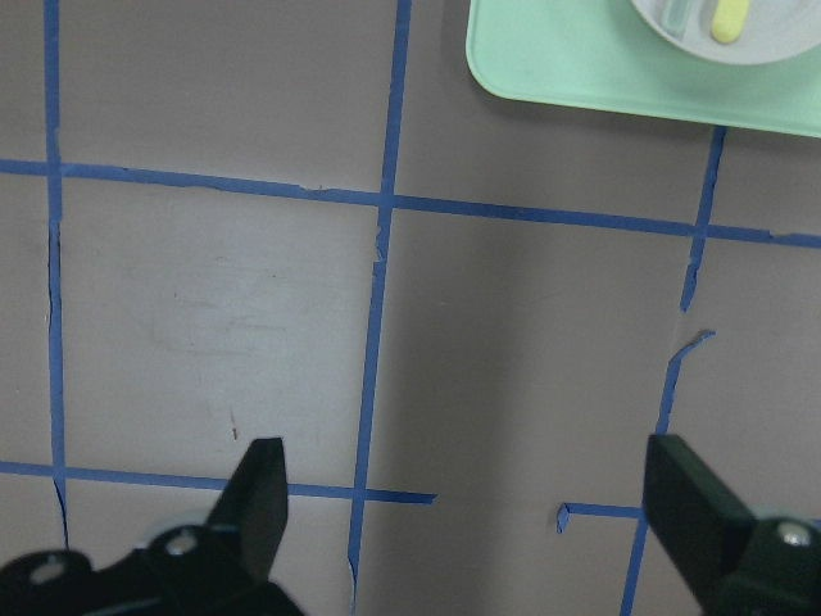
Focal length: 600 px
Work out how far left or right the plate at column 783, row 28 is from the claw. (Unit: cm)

23.5 cm right, approximately.

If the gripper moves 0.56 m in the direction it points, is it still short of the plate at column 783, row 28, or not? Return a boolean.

false

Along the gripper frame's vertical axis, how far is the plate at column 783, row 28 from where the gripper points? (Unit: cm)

It's 17.4 cm up in the gripper's frame.

